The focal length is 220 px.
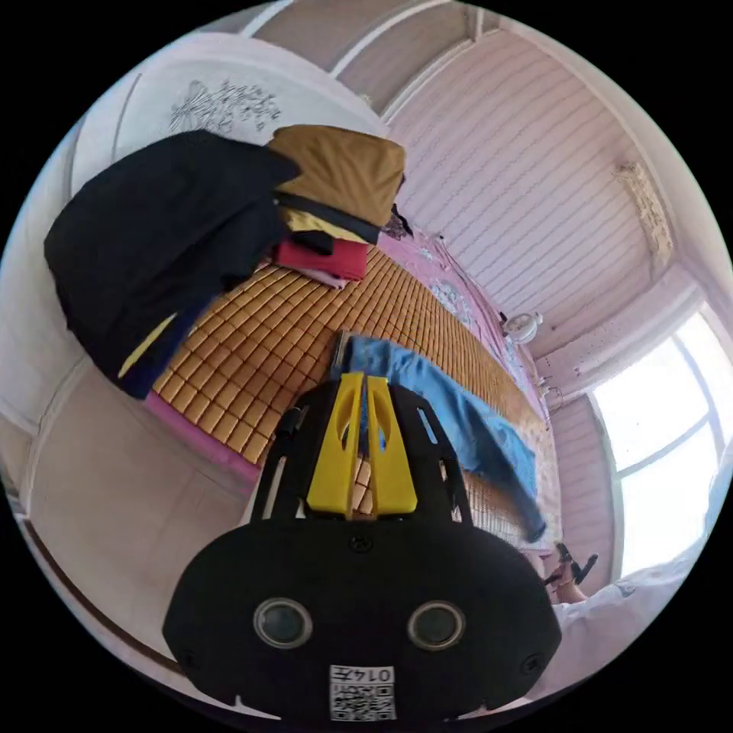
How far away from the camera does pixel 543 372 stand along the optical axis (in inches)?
88.89

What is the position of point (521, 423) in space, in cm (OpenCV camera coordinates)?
(85.8, 27.4, 100.4)

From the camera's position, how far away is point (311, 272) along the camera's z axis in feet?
1.623

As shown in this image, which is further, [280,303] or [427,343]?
[427,343]

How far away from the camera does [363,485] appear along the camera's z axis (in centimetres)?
34.7

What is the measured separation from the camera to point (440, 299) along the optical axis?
1.059m

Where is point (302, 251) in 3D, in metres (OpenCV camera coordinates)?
(-0.149, -0.279, 0.431)

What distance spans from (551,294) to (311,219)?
278.1 centimetres

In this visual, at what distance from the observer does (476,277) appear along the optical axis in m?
2.096

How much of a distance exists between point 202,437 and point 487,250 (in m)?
2.594

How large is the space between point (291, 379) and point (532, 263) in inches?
103.94

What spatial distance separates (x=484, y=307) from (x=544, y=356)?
1.646 m

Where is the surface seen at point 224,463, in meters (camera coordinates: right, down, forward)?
(-0.234, 0.145, 0.287)

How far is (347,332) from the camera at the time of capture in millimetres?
489

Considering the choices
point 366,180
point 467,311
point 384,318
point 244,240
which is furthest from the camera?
point 467,311

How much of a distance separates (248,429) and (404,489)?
0.307 meters

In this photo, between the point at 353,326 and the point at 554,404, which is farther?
the point at 554,404

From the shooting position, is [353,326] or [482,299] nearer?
[353,326]

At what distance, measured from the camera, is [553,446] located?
1312mm

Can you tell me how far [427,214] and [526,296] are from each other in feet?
4.787

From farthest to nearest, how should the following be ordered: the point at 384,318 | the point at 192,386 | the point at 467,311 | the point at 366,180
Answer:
1. the point at 467,311
2. the point at 384,318
3. the point at 366,180
4. the point at 192,386

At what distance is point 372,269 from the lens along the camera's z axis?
761 millimetres

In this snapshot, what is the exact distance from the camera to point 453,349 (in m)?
0.838
